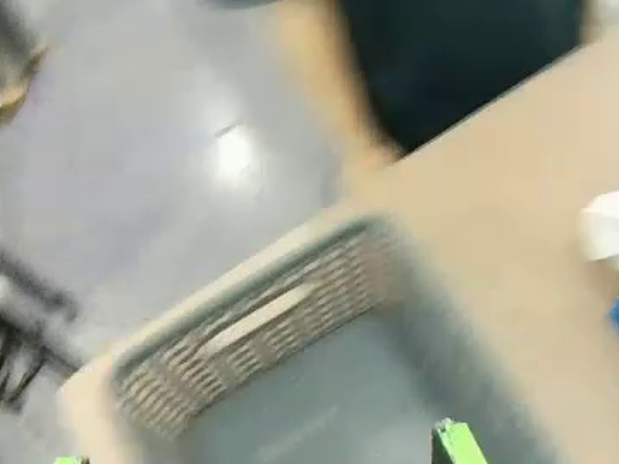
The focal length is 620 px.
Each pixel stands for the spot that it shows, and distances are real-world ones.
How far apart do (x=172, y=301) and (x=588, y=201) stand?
4.106 ft

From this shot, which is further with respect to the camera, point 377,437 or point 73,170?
point 73,170

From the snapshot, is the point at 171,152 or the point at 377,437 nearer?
the point at 377,437

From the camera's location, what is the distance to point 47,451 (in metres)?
1.444

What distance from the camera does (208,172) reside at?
1.807 m

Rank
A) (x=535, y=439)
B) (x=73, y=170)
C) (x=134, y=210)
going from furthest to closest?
1. (x=73, y=170)
2. (x=134, y=210)
3. (x=535, y=439)

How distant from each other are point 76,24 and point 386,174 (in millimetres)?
2235

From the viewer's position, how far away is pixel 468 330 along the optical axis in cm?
36.9

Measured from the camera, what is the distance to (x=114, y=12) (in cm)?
236.8

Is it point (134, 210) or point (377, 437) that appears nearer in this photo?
point (377, 437)

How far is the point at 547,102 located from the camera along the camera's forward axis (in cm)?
60.4

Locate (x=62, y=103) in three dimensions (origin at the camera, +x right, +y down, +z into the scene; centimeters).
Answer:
(-89.9, -48.0, 213.4)

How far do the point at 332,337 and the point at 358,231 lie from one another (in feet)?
0.394

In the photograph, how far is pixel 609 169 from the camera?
1.801 ft

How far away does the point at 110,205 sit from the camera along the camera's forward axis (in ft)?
5.978

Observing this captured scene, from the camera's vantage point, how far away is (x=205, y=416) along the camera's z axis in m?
0.492

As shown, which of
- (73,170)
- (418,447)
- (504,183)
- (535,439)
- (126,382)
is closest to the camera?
(535,439)

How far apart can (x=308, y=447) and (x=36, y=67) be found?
2.291 meters

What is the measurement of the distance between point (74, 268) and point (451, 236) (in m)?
1.432

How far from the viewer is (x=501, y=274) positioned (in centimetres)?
51.7

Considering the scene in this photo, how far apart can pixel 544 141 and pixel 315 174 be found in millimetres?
1170

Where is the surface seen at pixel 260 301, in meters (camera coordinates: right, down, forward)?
(-0.034, 0.048, 0.429)

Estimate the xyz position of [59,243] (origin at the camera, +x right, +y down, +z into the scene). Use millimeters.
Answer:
(-758, 28, 1787)
